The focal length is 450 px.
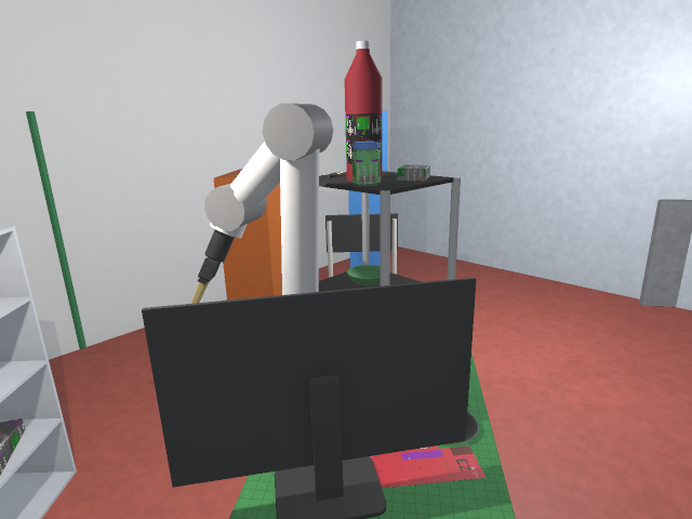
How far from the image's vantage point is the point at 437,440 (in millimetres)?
967

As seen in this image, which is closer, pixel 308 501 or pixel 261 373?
pixel 261 373

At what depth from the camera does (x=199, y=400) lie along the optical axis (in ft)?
2.74

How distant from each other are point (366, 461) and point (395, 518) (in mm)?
153

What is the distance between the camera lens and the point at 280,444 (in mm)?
896

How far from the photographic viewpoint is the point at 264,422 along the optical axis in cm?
87.4

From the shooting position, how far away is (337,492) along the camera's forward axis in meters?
0.92

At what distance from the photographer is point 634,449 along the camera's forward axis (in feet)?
6.39

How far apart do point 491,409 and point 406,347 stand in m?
1.58

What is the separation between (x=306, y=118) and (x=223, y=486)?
5.176 feet

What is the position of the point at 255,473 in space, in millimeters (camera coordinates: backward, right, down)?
(-905, -180, 426)

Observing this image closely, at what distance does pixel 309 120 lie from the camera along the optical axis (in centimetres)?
82.7

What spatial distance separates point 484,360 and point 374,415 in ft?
6.34

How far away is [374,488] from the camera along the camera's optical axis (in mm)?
949

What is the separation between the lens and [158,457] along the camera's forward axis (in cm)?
197.0

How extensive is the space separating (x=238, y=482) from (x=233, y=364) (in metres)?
1.24

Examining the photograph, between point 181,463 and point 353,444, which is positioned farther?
point 353,444

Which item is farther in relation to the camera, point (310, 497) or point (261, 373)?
point (310, 497)

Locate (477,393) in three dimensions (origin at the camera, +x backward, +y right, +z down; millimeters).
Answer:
(-1279, 370, 376)

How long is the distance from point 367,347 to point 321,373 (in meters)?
0.10

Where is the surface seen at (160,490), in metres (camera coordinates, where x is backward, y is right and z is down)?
(-1.797, -0.735, 0.914)
